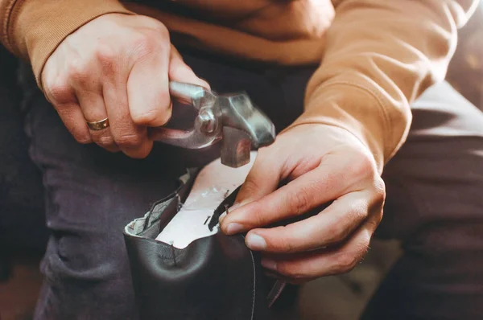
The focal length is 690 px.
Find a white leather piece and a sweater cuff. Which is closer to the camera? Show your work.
White leather piece: pixel (204, 203), depth ≈ 47.8 cm
Sweater cuff: pixel (359, 116), depth ≈ 52.7 cm
Depths: 47.8 < 52.7
Closer: white leather piece
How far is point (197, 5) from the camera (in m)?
0.54
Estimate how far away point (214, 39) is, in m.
0.57
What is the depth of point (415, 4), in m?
0.59
